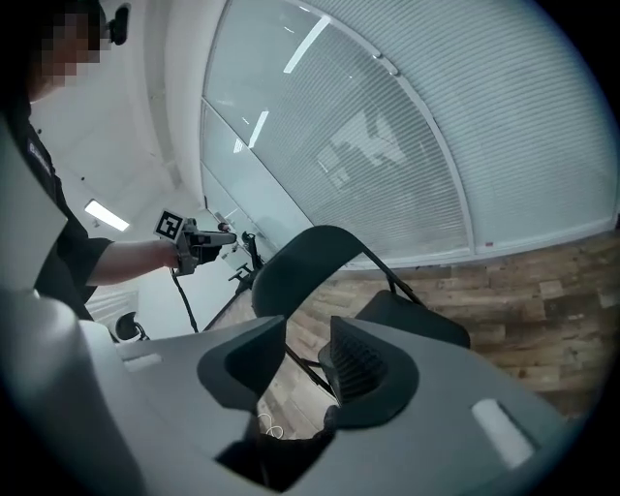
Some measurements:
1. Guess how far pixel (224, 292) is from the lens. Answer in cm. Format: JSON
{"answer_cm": 357.4}
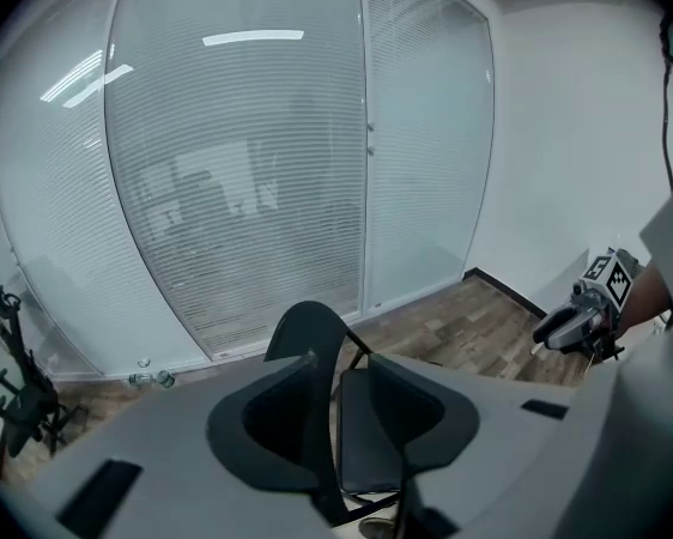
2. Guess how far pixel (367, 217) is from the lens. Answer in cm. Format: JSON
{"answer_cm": 91.6}
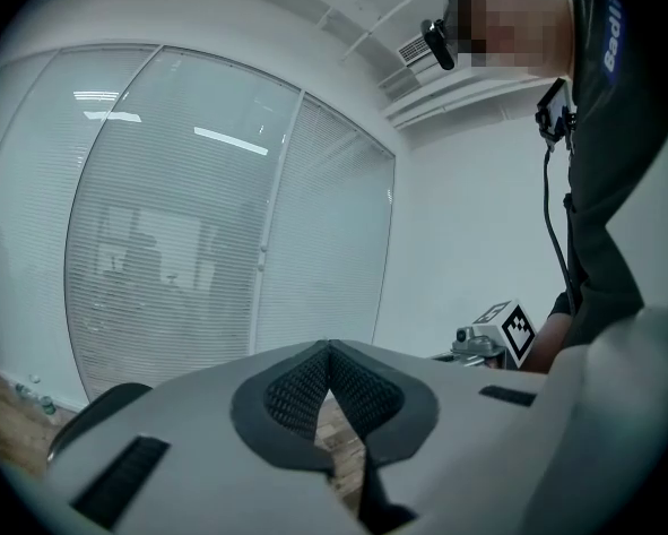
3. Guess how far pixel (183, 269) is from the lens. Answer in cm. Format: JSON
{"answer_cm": 67.9}
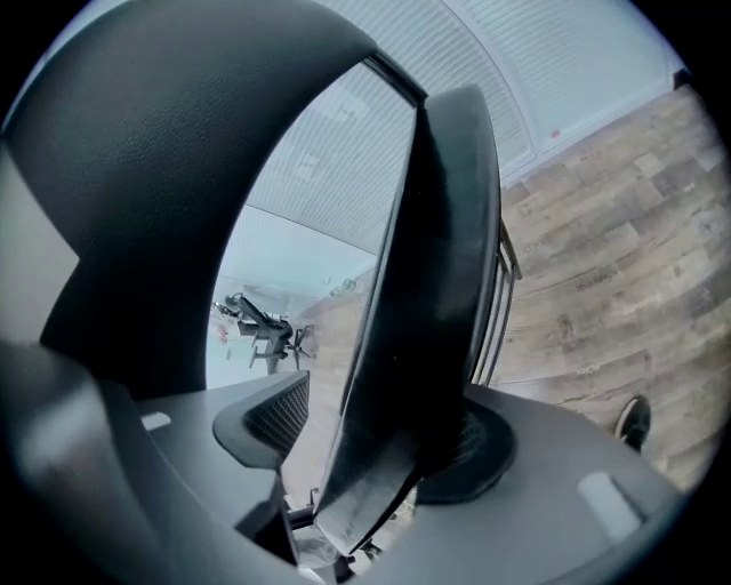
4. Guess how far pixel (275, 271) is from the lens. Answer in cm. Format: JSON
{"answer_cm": 143.8}
